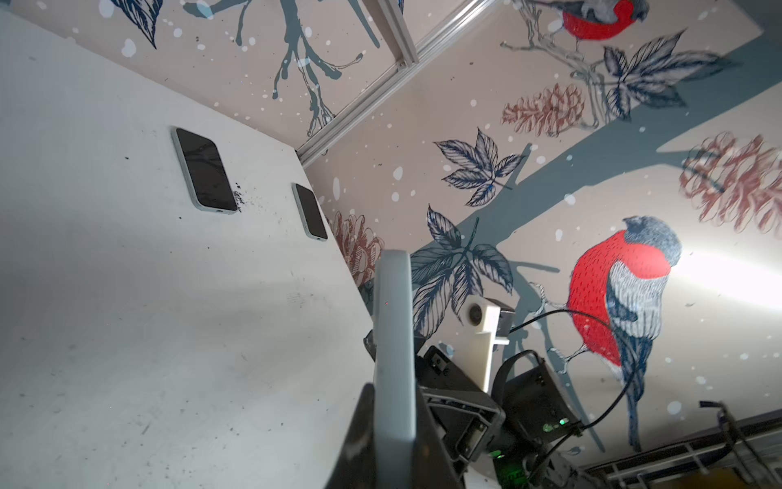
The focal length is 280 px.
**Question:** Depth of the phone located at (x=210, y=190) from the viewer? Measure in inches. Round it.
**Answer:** about 18 inches

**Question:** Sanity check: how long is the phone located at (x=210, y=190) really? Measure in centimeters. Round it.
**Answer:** about 15 centimeters

